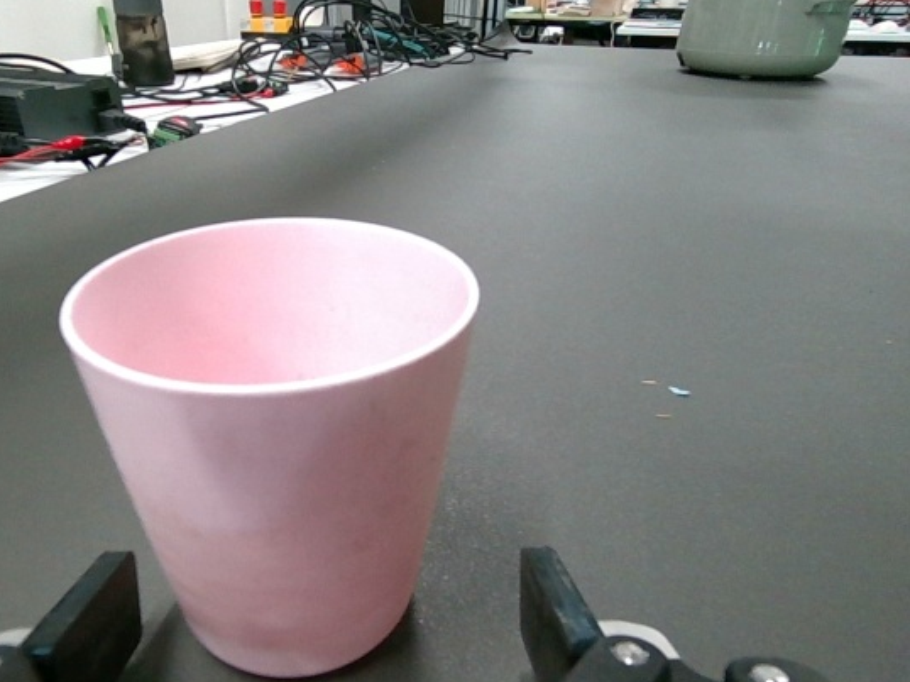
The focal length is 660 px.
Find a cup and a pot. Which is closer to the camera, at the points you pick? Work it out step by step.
Cup: at (269, 364), depth ~ 16.0 cm
Pot: at (768, 16), depth ~ 97.2 cm
Depths: 16.0 < 97.2
Closer: cup
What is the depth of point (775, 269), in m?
0.343
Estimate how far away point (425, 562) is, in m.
0.170
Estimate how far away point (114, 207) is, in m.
0.436
